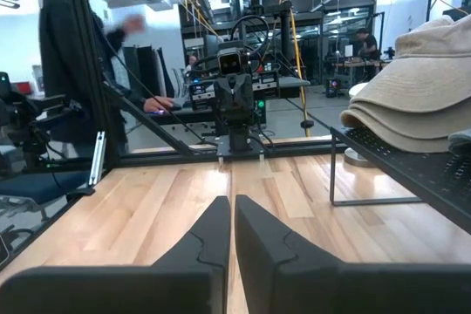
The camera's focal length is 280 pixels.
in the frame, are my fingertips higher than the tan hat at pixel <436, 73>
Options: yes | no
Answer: no
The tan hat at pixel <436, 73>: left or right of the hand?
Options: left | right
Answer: right
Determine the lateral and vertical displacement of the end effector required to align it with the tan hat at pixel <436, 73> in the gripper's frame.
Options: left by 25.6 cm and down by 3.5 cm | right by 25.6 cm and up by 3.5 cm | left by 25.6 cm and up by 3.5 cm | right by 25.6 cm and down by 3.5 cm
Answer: right by 25.6 cm and up by 3.5 cm
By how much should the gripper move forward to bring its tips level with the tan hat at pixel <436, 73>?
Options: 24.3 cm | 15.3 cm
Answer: 24.3 cm
